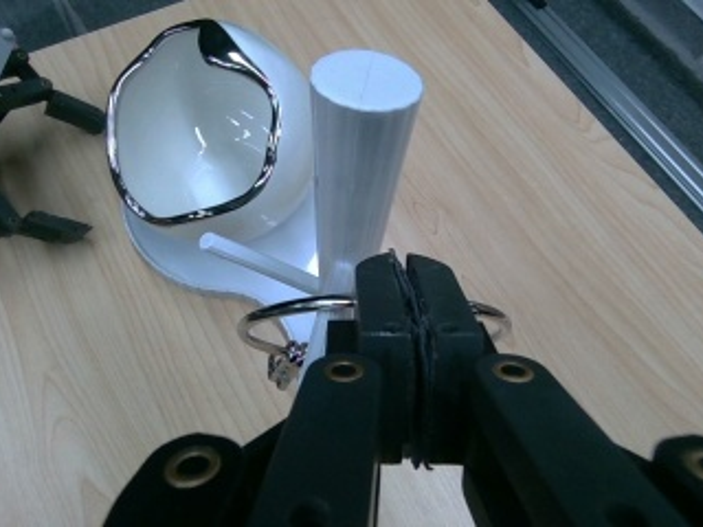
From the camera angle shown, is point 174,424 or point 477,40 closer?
point 174,424

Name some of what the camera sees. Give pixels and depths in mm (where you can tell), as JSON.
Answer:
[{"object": "silver key ring", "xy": [271, 315]}, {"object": "upright post", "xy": [363, 154], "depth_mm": 91}]

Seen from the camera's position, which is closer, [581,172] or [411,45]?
[581,172]

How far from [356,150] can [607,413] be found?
309mm

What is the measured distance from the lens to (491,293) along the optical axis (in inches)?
13.57

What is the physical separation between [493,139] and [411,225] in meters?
0.11

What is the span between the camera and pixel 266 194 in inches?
10.64

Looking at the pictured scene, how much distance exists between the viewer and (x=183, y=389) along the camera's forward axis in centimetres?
31.0

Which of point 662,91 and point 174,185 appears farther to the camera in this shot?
point 662,91

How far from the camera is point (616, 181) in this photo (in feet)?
1.27

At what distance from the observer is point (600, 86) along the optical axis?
48.38 inches

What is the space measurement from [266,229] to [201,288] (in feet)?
0.21

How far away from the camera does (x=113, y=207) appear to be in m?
0.36

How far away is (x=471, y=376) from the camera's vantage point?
0.07 meters

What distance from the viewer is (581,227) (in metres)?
0.37

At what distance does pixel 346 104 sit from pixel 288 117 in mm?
191

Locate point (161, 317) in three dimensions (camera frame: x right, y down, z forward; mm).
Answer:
(-130, 37, 328)

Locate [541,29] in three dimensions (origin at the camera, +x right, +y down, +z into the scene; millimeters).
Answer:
(527, -648, 1308)
